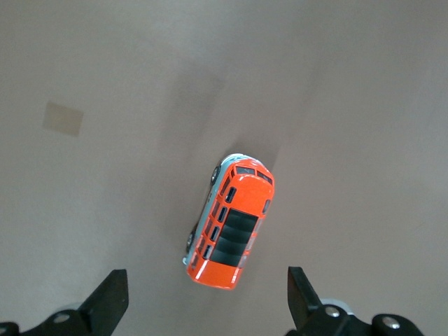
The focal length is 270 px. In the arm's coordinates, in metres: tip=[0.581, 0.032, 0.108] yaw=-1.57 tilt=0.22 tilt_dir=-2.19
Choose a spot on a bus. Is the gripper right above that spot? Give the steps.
Bus: at (233, 220)
Where the gripper would land: (195, 207)
Offset right in the image ≈ 0.029 m
Offset up in the image ≈ 0.004 m
Image right, in the arm's axes = (cos(yaw), sin(yaw)) = (cos(-1.57), sin(-1.57)) = (0.001, -1.000)
Image up, in the arm's axes = (-sin(yaw), cos(yaw)) = (1.000, 0.001)
Move = offset right × image right + offset up × image up = 0.029 × (0.001, -1.000) + 0.004 × (1.000, 0.001) = (0.004, -0.029) m
Target = tip + move = (0.581, 0.032) + (0.004, -0.029) = (0.585, 0.003) m
Distance to move = √(0.004² + (-0.029)²) = 0.029 m
Lined up (within 0.02 m)? 0.029 ≥ 0.02, so no
